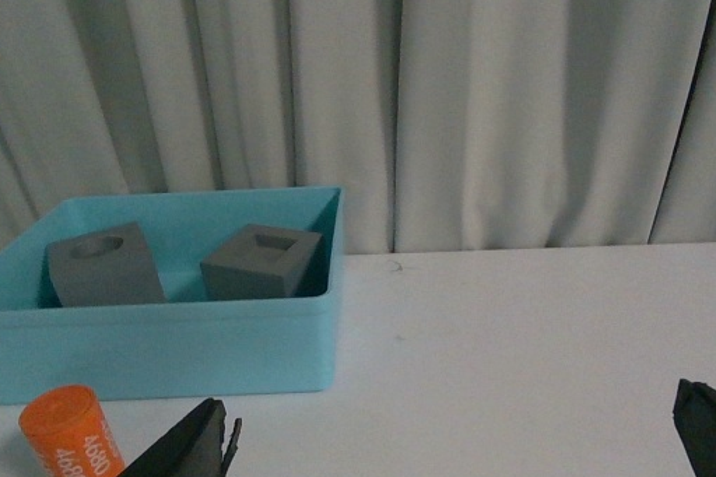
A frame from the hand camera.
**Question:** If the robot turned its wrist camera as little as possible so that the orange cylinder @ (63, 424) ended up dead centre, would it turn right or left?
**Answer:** left

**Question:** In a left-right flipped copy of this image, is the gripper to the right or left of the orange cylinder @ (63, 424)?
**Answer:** left

